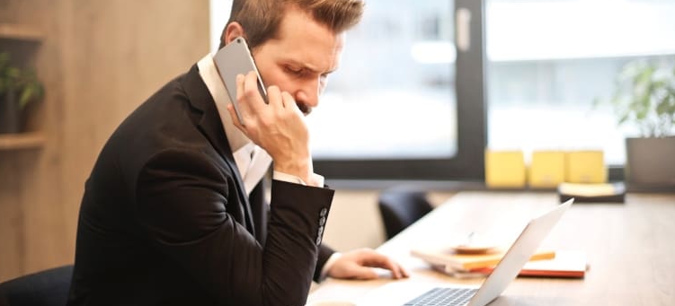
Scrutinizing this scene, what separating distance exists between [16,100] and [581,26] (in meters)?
2.54

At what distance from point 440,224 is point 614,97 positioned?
1341 mm

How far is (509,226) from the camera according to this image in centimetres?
226

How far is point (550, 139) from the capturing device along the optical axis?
3.51m

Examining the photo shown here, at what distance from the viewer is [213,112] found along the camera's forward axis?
1466 mm

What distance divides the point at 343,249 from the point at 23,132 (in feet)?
5.26

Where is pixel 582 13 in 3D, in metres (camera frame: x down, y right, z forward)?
(-0.61, 1.07, 3.43)

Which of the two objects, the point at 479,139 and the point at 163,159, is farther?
the point at 479,139

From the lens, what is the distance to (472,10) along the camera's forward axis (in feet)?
11.4

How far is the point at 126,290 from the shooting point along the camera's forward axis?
1.49 meters

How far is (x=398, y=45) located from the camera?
142 inches

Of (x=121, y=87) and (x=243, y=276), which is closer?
(x=243, y=276)

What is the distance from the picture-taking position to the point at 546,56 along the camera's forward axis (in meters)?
3.47

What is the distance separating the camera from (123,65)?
3.60 m

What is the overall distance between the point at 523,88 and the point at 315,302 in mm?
2470

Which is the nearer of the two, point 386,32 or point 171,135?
point 171,135

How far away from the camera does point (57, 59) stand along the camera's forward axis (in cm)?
367

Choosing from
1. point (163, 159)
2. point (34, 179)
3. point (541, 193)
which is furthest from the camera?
point (34, 179)

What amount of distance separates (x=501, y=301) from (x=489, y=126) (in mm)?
2231

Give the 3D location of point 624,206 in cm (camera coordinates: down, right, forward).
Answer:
(18, 97, 267)

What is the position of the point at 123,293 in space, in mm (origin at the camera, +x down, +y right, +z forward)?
(268, -406, 1495)

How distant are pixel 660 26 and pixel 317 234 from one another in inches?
97.1

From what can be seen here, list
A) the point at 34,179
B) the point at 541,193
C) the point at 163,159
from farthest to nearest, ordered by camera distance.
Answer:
the point at 34,179 > the point at 541,193 > the point at 163,159
